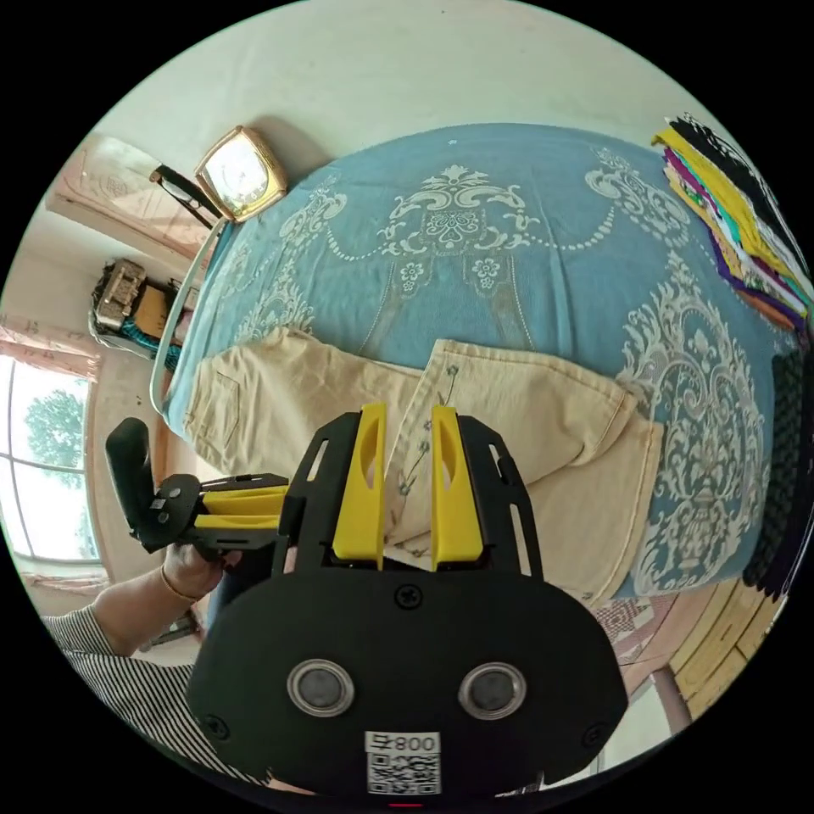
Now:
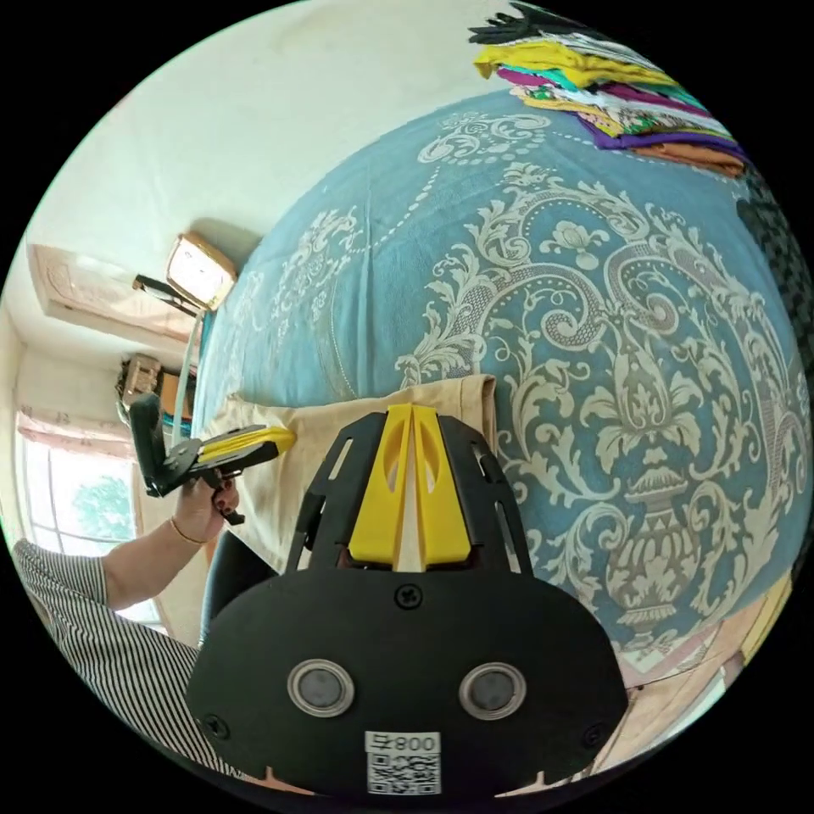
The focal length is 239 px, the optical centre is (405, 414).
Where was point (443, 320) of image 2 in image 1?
[635, 362]
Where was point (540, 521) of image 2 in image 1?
[664, 507]
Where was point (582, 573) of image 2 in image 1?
[673, 537]
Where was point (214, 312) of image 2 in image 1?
[239, 223]
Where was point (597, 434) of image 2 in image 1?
[692, 465]
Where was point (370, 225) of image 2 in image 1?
[549, 221]
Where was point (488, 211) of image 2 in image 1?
[664, 291]
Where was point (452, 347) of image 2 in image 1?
[641, 387]
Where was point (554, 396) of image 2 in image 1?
[682, 440]
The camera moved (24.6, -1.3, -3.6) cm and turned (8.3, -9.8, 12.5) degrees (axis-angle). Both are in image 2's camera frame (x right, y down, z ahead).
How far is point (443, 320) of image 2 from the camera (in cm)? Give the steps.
Same point in image 1: (635, 362)
Lens distortion: too large to triangulate
Depth ≈ 19.3 cm
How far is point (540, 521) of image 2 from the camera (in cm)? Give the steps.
Same point in image 1: (664, 507)
Lens distortion: too large to triangulate
Depth ≈ 12.6 cm
